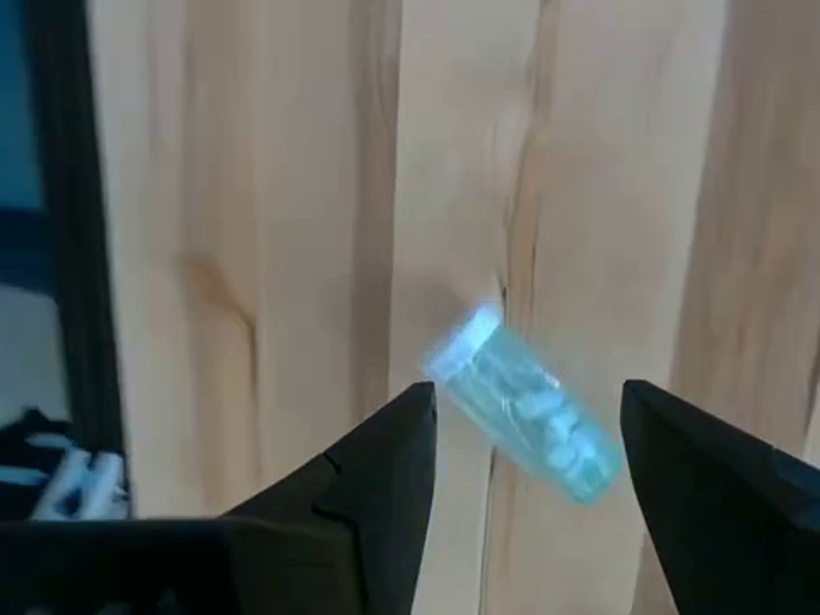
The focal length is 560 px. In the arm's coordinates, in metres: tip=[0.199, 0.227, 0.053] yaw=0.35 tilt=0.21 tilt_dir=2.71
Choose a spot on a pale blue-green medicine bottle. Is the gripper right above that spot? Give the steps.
Pale blue-green medicine bottle: at (545, 426)
Spot straight below the gripper: (552, 326)
Gap right in the picture ≈ 0.000 m
Gap up in the picture ≈ -0.029 m
Picture right, in the arm's axes = (cos(yaw), sin(yaw)) = (cos(0.35), sin(0.35)) = (0.939, 0.343)
Picture up, in the arm's axes = (-sin(yaw), cos(yaw)) = (-0.343, 0.939)
Move = gap right · picture right + gap up · picture up = 0.000 · (0.939, 0.343) + (-0.029) · (-0.343, 0.939) = (0.010, -0.027) m
New position = tip + move = (0.199, 0.227) + (0.010, -0.027) = (0.209, 0.200) m
Length of the move = √(0.010² + (-0.027)²) = 0.029 m
Lined up (within 0.02 m)? 0.029 ≥ 0.02, so no
